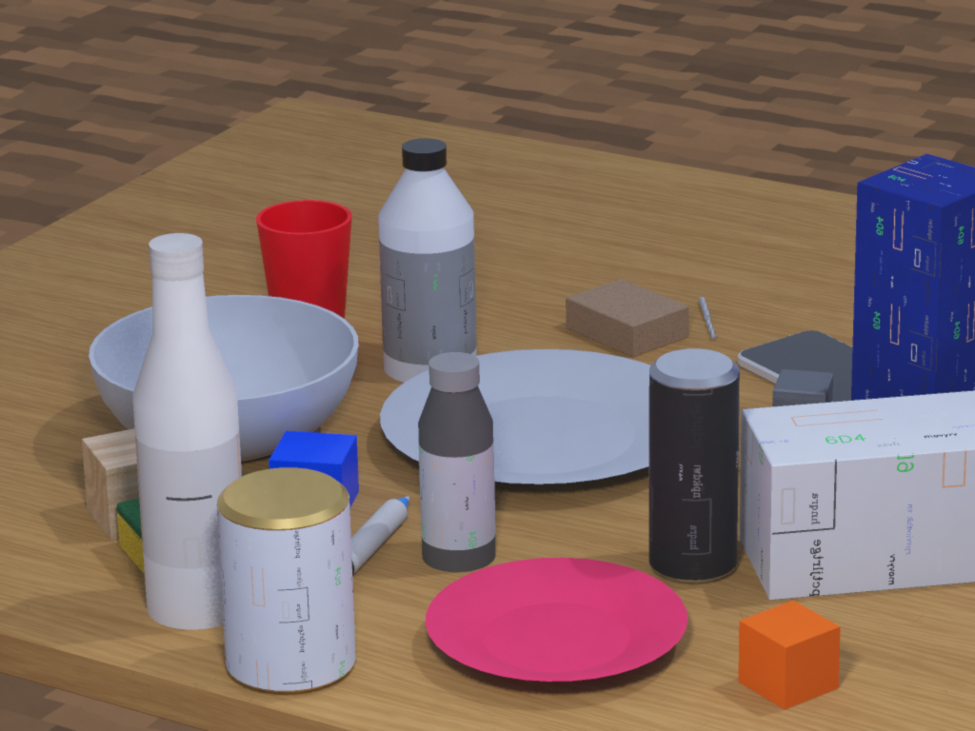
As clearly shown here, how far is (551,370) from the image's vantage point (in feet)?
7.228

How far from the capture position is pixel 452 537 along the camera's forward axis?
1.951 metres

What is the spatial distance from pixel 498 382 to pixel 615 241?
0.970ft

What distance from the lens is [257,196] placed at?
2557 mm

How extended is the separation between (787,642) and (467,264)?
497 mm

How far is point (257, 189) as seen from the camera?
101.22 inches

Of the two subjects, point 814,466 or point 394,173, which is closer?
point 814,466

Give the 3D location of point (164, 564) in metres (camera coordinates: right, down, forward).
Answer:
(-0.188, 0.116, 1.887)

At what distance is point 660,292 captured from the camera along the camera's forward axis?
2360mm

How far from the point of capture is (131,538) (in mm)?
1970

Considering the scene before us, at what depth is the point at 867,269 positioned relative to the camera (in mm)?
2020

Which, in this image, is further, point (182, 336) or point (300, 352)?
point (300, 352)

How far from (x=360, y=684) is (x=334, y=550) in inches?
3.38

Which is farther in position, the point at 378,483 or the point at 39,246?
the point at 39,246

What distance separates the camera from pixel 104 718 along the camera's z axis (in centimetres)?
344.3

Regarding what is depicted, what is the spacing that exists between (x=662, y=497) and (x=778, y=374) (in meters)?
0.304

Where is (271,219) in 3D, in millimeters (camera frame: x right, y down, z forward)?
(-150, -102, 2261)
